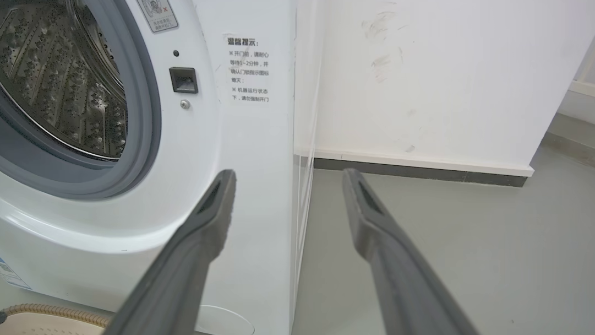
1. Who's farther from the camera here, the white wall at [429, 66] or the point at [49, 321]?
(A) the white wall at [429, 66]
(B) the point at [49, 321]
A
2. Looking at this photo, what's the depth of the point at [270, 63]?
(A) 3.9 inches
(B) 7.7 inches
B
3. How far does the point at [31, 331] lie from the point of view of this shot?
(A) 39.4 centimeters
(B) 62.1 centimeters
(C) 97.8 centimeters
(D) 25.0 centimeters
A
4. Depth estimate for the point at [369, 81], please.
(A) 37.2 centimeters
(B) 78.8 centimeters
B
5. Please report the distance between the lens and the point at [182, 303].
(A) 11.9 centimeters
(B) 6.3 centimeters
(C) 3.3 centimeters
B
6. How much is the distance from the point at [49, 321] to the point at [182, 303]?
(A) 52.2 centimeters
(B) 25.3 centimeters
A
